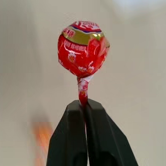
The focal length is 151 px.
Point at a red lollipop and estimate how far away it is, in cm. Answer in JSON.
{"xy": [82, 47], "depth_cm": 7.9}
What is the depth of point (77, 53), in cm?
8.0
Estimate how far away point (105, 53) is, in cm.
8.5
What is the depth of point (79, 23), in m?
0.09
